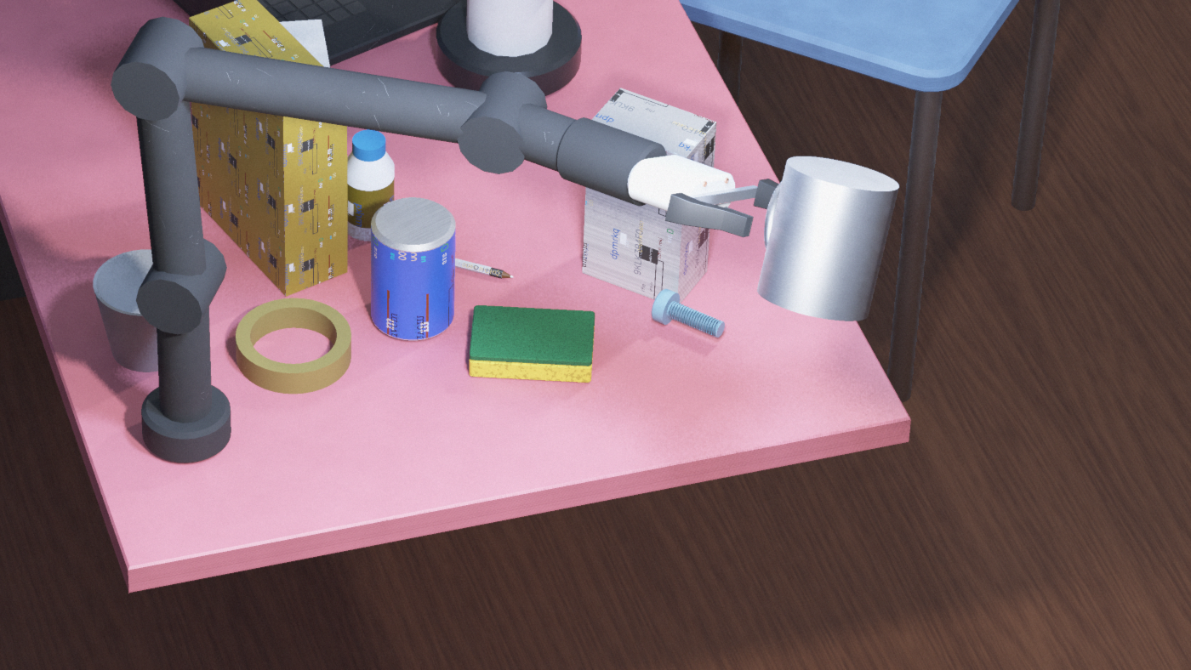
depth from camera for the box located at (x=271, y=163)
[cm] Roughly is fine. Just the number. 395
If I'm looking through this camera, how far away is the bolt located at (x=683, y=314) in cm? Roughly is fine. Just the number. 400
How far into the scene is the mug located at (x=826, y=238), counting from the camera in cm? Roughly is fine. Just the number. 349
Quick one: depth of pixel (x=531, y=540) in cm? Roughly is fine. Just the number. 480
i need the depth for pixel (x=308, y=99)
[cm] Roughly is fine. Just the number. 363
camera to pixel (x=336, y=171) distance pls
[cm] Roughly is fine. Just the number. 397
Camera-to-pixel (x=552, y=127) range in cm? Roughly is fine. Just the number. 364
